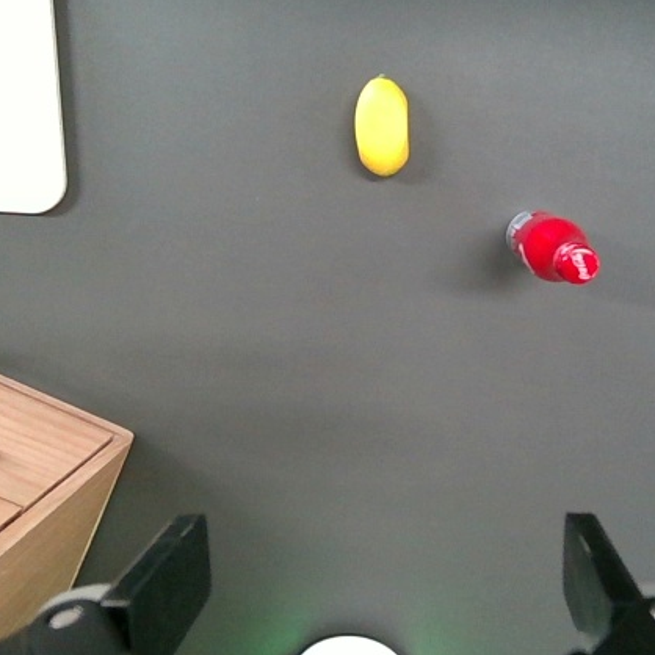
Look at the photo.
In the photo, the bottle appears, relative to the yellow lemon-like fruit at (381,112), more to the right.
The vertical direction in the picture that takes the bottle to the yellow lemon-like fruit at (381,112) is up.
